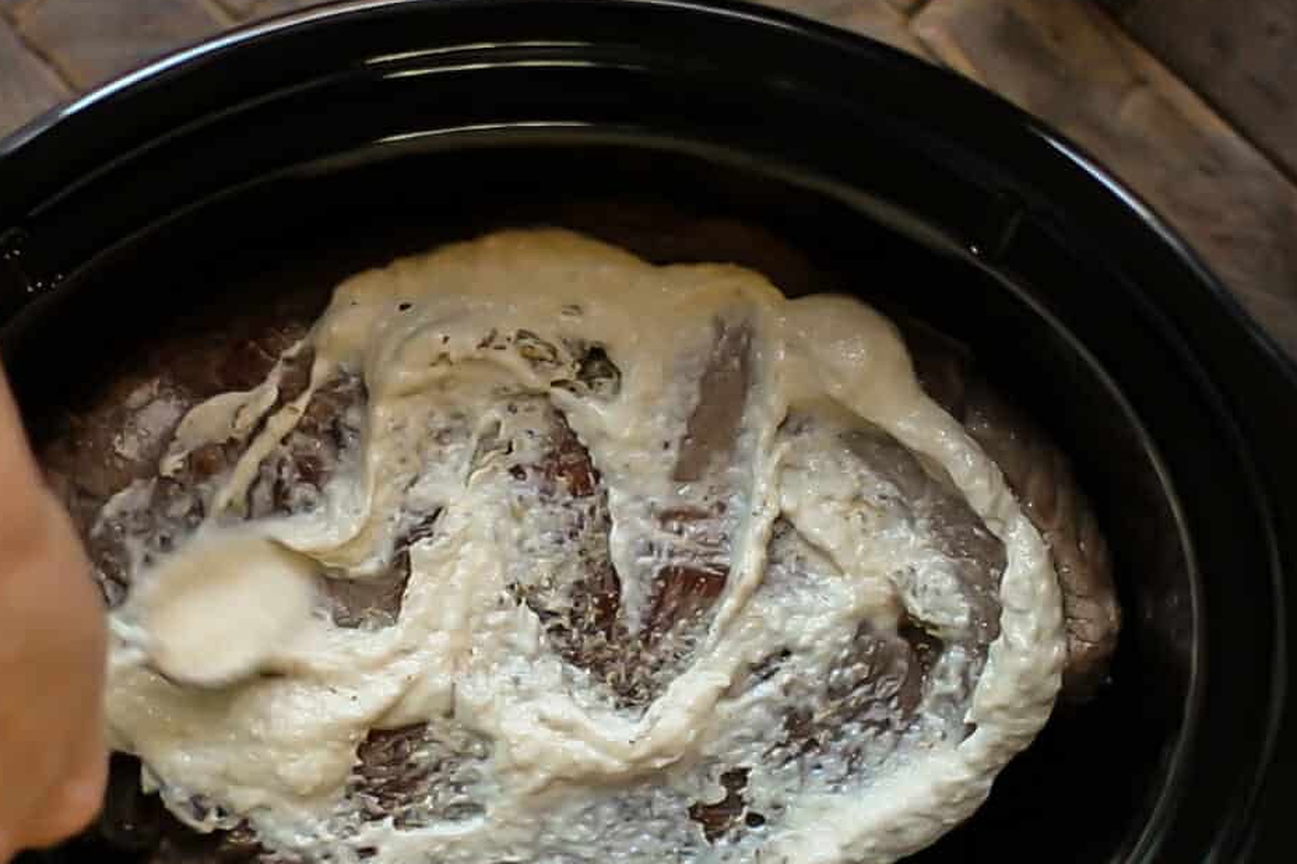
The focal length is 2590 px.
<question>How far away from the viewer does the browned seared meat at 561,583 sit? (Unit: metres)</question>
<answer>0.589 m</answer>
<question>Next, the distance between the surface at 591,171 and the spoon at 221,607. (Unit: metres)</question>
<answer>0.127 m</answer>
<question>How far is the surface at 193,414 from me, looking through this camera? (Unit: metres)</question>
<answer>0.581 m</answer>
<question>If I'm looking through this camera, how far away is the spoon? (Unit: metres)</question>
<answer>0.580 m</answer>
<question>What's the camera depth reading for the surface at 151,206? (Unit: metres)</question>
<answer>0.544 m</answer>
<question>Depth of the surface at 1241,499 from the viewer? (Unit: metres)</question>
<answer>0.546 m</answer>
